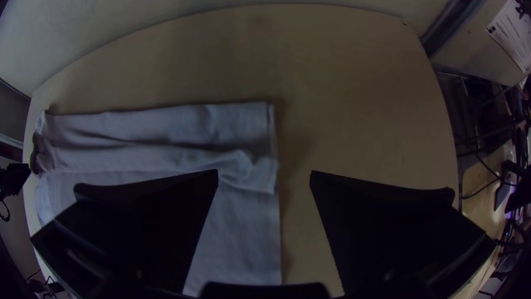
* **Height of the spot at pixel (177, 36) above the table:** 0 mm.
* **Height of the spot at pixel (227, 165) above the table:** 16 mm.
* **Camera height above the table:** 205 mm.
